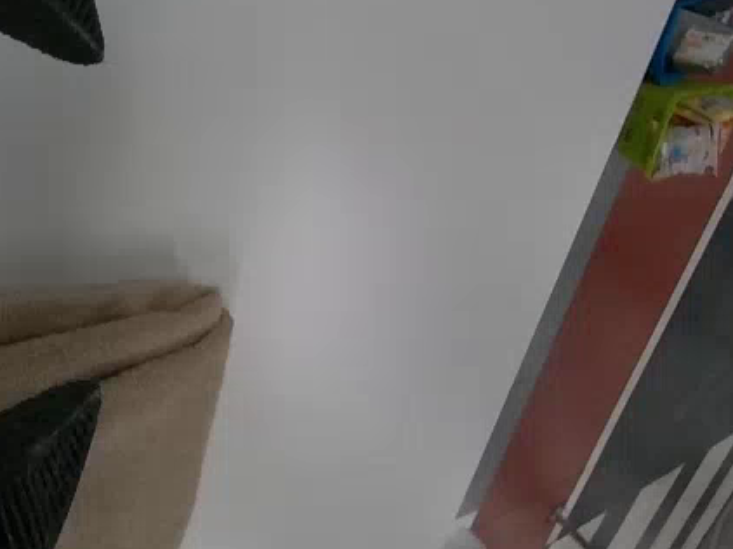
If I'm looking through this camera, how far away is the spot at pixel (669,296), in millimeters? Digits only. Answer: 3056
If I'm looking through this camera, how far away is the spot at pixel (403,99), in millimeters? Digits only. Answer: 384
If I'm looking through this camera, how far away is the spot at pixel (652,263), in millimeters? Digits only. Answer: 2760
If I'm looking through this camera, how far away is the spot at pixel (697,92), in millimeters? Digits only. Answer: 1832
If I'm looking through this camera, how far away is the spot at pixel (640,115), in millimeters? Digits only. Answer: 1899
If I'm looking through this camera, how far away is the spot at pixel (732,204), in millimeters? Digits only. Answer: 2943
